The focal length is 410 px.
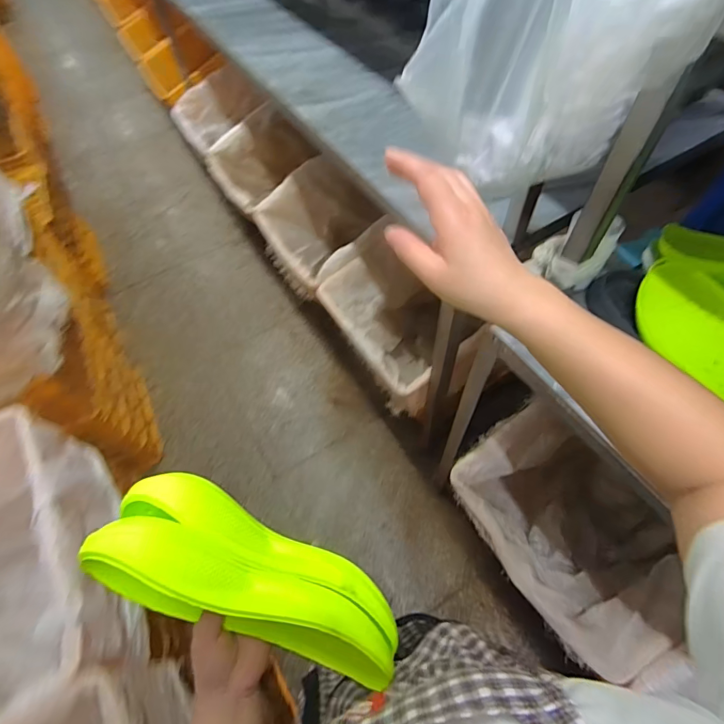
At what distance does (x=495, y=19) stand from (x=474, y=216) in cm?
22.9

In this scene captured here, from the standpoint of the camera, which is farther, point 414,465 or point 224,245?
point 224,245

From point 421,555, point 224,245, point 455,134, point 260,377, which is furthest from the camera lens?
point 224,245

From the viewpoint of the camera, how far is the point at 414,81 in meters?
0.397

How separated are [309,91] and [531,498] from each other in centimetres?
119.1

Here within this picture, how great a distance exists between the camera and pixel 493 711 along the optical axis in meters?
0.234

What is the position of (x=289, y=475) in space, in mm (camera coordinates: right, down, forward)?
(-262, 413, 1507)

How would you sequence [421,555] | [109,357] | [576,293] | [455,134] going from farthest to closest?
1. [109,357]
2. [421,555]
3. [576,293]
4. [455,134]

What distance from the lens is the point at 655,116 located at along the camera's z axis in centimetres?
38.8

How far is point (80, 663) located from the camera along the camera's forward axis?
0.557 meters

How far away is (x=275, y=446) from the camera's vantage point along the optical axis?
155.6cm

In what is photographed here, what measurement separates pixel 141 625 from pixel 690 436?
831mm

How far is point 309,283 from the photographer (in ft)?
4.377

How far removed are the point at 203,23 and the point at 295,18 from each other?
337mm

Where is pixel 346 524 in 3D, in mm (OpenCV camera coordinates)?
(-52, 539, 1383)

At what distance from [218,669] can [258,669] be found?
0.040 metres

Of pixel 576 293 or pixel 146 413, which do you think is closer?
pixel 576 293

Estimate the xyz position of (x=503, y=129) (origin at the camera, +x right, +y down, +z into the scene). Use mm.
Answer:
(146, -242, 424)

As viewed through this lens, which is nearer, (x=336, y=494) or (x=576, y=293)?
(x=576, y=293)

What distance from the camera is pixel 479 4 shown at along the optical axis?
13.17 inches

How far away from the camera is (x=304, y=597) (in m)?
0.361

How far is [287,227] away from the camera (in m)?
1.442

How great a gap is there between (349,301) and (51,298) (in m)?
0.859
